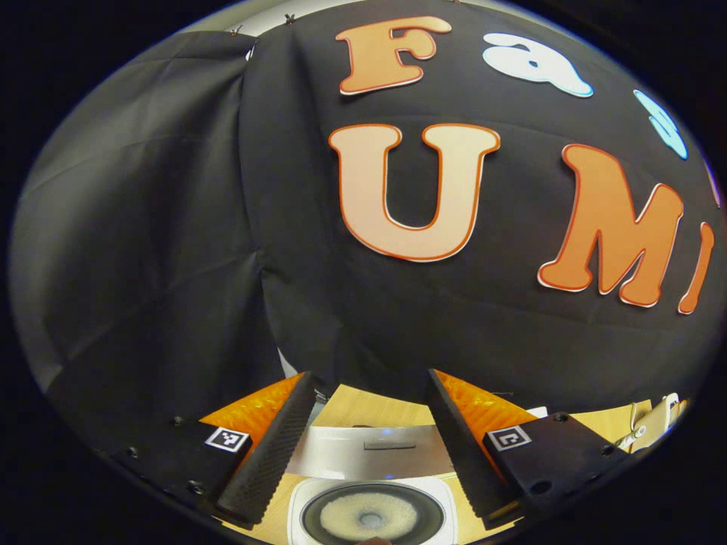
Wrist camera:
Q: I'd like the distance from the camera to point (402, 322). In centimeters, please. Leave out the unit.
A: 55.8
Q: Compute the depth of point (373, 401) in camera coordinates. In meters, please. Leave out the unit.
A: 0.547
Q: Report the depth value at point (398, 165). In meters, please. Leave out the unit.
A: 0.422
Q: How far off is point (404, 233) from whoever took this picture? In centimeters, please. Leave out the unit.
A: 47.1
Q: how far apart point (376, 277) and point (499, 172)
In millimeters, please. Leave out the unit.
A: 361
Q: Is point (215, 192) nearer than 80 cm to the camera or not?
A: Yes
